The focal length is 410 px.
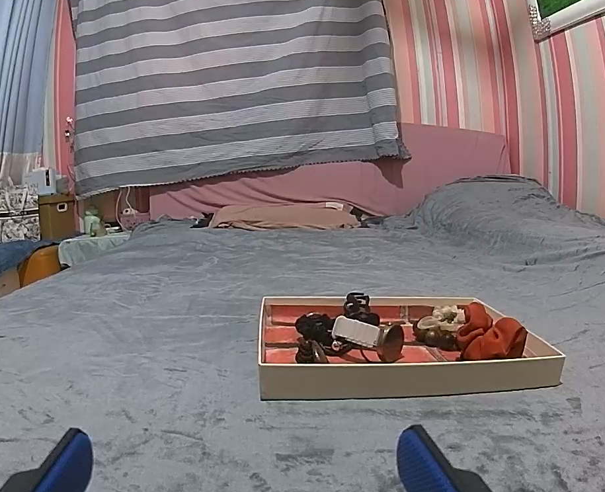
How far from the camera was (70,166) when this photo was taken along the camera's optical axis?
211.9 cm

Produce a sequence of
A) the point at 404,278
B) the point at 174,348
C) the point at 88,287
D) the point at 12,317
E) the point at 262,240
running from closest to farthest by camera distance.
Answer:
1. the point at 174,348
2. the point at 12,317
3. the point at 88,287
4. the point at 404,278
5. the point at 262,240

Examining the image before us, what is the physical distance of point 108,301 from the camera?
2.155 feet

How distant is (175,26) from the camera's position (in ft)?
6.272

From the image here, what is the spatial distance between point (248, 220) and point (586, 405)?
1565mm

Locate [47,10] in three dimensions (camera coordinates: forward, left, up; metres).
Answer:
(1.897, 1.498, 1.595)

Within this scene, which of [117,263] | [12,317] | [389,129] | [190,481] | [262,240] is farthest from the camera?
[389,129]

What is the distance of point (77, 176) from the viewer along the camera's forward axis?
2.001 meters

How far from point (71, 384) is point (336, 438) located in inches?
10.48

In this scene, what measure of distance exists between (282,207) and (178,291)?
1.205 m

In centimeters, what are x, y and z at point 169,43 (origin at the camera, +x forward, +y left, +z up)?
(192.4, 65.9, 112.0)

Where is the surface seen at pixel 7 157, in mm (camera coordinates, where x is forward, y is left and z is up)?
(1822, 1611, 575)

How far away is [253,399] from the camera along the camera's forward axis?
0.342 m

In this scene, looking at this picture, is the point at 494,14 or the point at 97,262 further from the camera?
the point at 494,14

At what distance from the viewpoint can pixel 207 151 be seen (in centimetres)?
200.6

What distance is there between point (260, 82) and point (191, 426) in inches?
77.23

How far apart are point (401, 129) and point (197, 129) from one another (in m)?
1.069

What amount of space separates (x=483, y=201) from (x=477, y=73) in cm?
100.7

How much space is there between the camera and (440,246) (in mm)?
1346

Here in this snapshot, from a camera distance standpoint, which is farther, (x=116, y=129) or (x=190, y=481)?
(x=116, y=129)

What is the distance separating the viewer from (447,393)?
35.3 cm

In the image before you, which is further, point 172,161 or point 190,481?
point 172,161

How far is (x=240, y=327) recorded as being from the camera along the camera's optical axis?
1.755 ft
